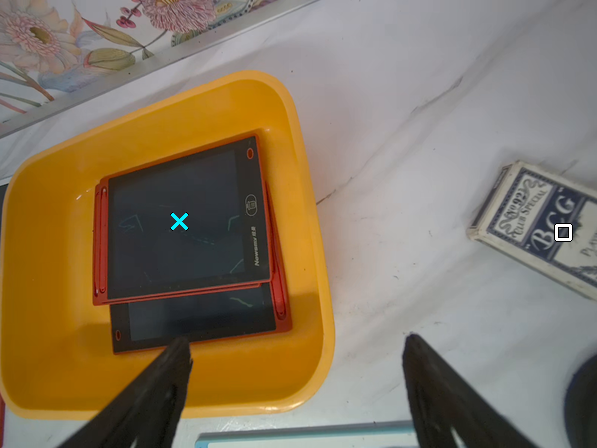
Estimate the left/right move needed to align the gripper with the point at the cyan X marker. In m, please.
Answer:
left by 0.124
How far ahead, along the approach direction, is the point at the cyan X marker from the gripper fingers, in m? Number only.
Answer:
0.175
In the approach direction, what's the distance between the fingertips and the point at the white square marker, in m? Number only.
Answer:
0.097
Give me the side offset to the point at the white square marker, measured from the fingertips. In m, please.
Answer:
right by 0.196
